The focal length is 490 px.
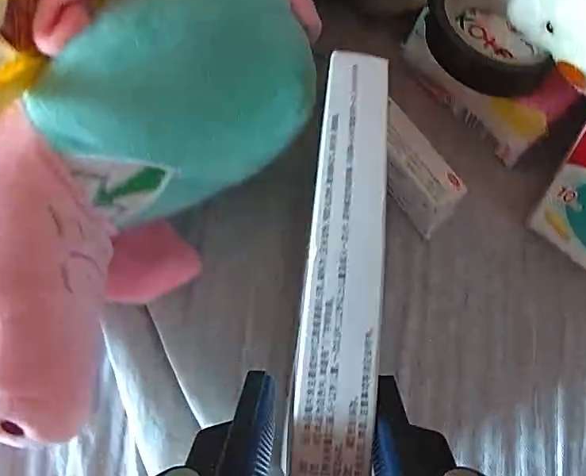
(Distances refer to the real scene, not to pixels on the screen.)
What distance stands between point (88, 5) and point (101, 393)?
13.5cm

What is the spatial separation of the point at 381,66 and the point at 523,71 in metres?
0.065

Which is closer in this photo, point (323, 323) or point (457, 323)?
point (323, 323)

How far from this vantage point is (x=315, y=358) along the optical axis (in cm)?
10.5

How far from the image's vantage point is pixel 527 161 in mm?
202

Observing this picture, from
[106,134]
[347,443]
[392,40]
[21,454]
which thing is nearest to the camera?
[347,443]

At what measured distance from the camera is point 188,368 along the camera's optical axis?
0.545 ft

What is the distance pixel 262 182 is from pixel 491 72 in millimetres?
100

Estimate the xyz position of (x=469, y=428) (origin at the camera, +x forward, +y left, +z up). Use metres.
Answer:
(0.158, -0.064, -0.069)

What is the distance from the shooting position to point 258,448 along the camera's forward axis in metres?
0.090

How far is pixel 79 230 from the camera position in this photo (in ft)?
0.441

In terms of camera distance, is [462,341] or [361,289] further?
[462,341]

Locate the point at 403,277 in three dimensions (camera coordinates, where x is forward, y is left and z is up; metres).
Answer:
(0.182, -0.042, -0.015)

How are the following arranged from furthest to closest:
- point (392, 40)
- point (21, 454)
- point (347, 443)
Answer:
1. point (392, 40)
2. point (21, 454)
3. point (347, 443)

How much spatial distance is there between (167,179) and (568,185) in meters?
0.149

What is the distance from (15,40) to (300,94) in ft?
0.312

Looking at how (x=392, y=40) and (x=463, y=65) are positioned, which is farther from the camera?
(x=392, y=40)

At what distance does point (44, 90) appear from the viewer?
0.131m

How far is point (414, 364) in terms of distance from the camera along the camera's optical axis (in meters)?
0.168

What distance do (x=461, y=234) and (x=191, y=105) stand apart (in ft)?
0.384

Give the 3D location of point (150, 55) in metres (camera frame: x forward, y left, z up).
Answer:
(0.129, 0.041, 0.053)

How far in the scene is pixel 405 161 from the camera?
0.178 m

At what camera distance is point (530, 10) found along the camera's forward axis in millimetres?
141
